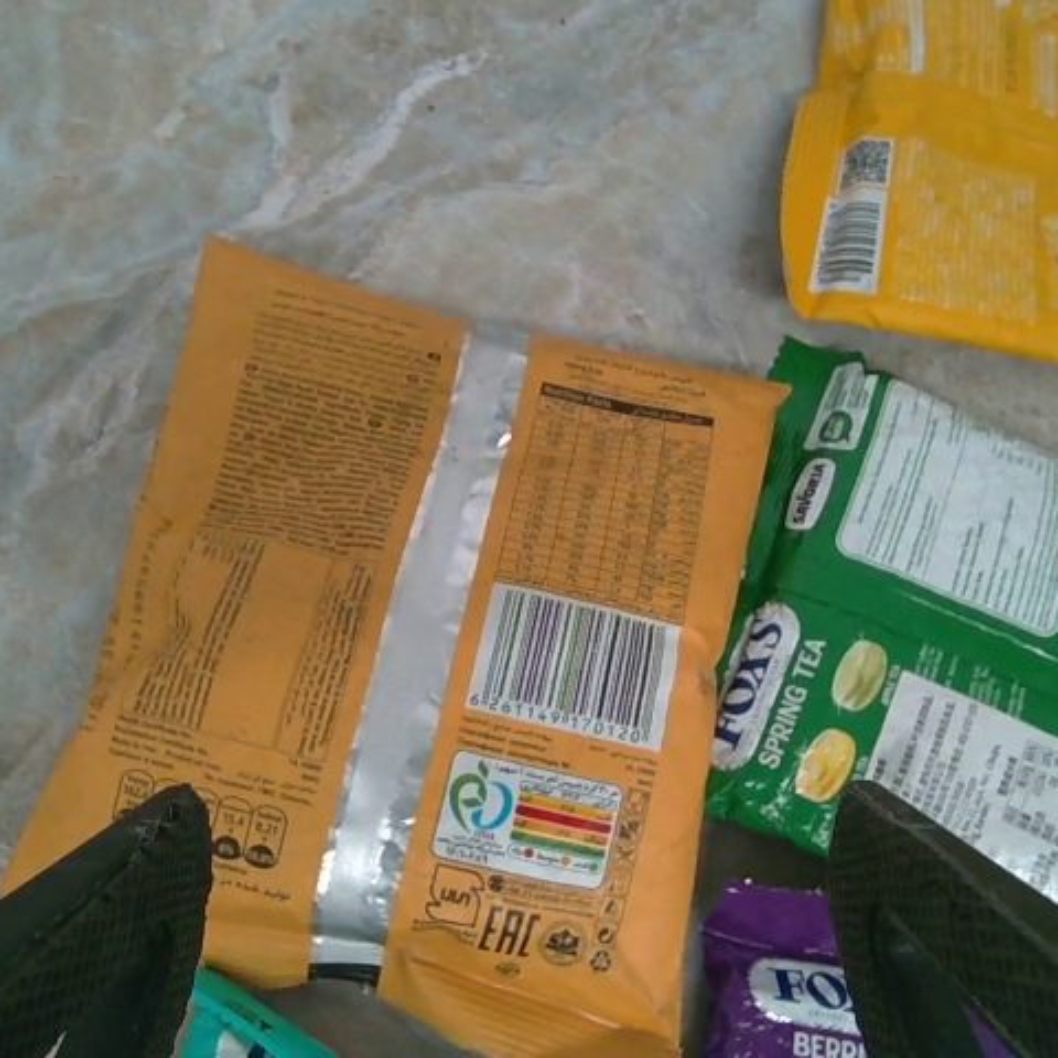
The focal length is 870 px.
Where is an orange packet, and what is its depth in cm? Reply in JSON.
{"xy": [578, 638], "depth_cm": 19.7}
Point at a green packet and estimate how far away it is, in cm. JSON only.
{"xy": [975, 638], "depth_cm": 21.2}
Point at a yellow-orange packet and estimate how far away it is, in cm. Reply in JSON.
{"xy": [1008, 175], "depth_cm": 24.3}
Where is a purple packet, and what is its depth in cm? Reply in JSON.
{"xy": [776, 992], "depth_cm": 20.2}
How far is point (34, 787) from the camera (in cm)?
21.3
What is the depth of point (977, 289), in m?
0.23
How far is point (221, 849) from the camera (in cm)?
18.5
